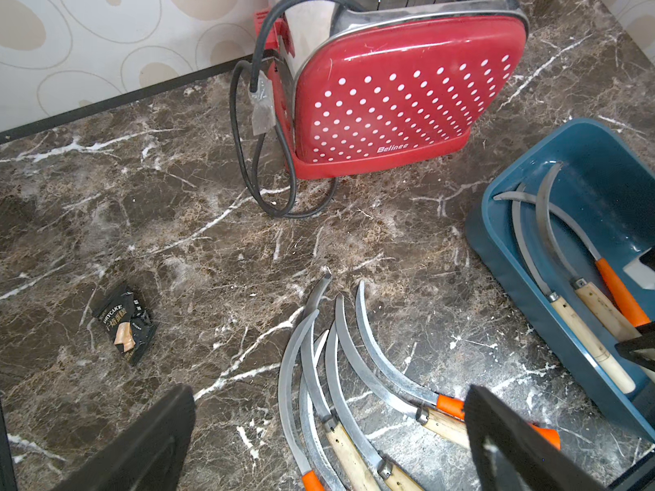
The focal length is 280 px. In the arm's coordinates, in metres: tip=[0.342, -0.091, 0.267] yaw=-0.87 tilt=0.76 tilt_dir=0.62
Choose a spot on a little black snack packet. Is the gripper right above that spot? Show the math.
Little black snack packet: at (125, 329)
Spot straight below the gripper: (315, 350)
Offset right in the image ≈ -0.217 m
Offset up in the image ≈ 0.023 m
Image right, in the arm's axes = (cos(yaw), sin(yaw)) = (cos(-0.87), sin(-0.87)) = (0.645, -0.764)
Image up, in the arm's axes = (-sin(yaw), cos(yaw)) = (0.764, 0.645)
Move = offset right × image right + offset up × image up = -0.217 × (0.645, -0.764) + 0.023 × (0.764, 0.645) = (-0.122, 0.181) m
Target = tip + move = (0.342, -0.091) + (-0.122, 0.181) = (0.220, 0.090) m
Length of the move = √((-0.122)² + 0.181²) = 0.218 m
Lined up (within 0.02 m)? 0.218 ≥ 0.02, so no
